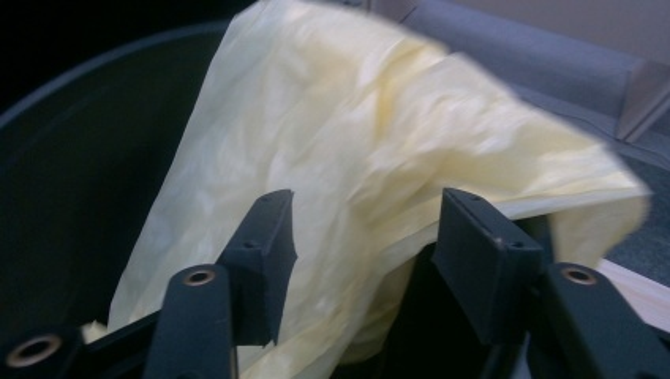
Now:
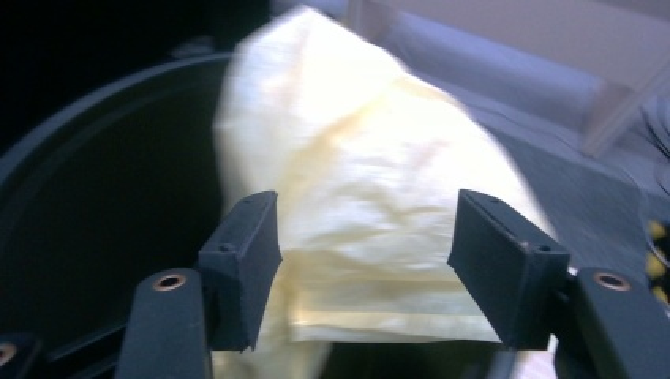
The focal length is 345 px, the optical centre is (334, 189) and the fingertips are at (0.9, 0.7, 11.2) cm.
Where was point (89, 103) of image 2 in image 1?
[61, 82]
